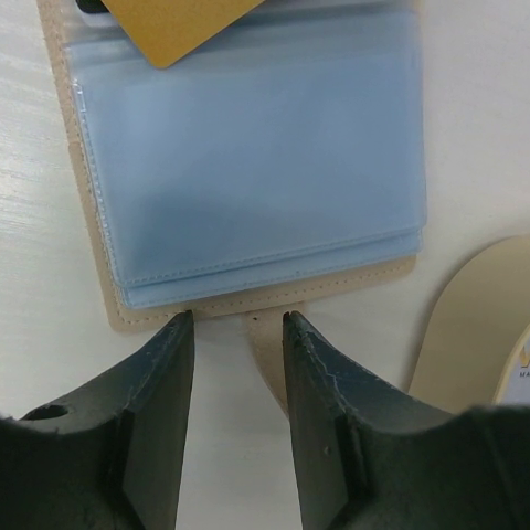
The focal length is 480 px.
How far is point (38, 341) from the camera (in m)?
0.143
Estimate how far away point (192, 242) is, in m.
0.135
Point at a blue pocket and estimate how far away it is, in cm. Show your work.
Pixel: (255, 144)
Opposite edges: (93, 177), (421, 124)
Size in the image = √((421 − 93)² + (177 − 124)²) = 332 px
True size ≈ 9.9 cm
Depth = focal length × true size / size in the image = 480 × 9.9 / 332 = 14.3 cm
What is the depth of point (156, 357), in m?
0.103
